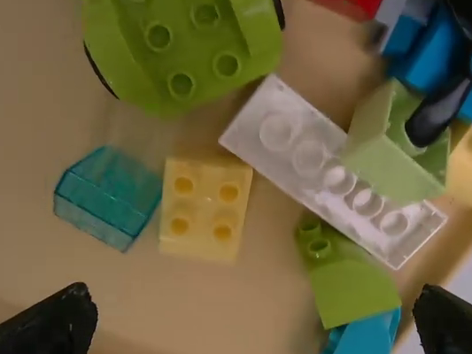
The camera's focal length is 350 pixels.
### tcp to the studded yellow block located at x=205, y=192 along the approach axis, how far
4.6 cm.

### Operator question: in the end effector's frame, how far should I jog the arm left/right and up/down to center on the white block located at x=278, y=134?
Right: 0.9 cm; up: 3.0 cm.

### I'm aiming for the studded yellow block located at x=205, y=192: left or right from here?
Left.

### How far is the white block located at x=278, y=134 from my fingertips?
6.2 cm.

